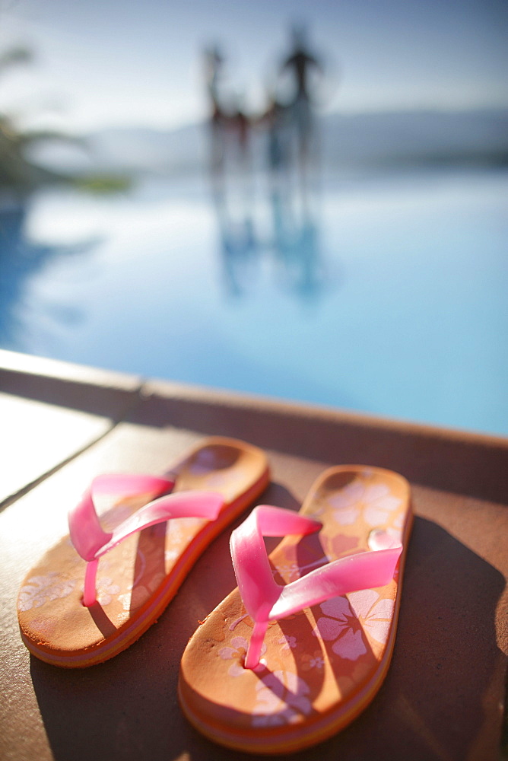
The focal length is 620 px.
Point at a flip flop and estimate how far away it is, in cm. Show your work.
Position in the image: (302, 616)
Edge pixels: (229, 746), (386, 470)
Span in pixels = √((386 − 229)² + (746 − 470)²) = 318 px
True span ≈ 15.9 cm
Depth = focal length × true span / span in pixels = 620 × 15.9 / 318 = 31.0 cm
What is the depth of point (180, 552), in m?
0.382
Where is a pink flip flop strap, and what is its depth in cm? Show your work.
Position in the image: (306, 586)
Edge pixels: (236, 578), (398, 558)
Span in pixels = √((398 − 236)² + (578 − 558)²) = 163 px
True span ≈ 8.1 cm
Depth = focal length × true span / span in pixels = 620 × 8.1 / 163 = 30.8 cm
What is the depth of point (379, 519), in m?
0.404
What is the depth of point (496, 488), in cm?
45.0
